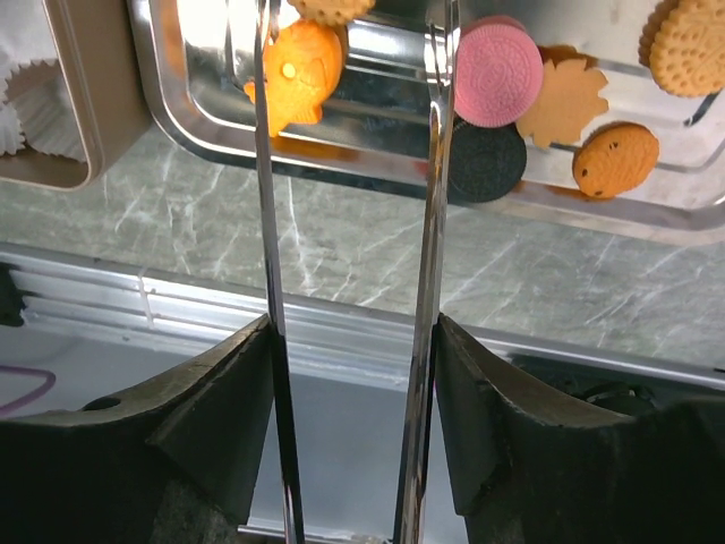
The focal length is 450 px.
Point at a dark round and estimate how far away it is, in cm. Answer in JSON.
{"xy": [487, 162], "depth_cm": 23.4}
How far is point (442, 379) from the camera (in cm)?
12.8
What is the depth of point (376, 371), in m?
0.393
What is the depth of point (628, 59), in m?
0.211
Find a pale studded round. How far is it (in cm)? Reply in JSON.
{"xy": [688, 47], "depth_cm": 19.5}
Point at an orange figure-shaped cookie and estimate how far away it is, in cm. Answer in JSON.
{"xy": [297, 70], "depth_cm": 21.0}
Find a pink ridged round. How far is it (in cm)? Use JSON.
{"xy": [499, 74], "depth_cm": 20.6}
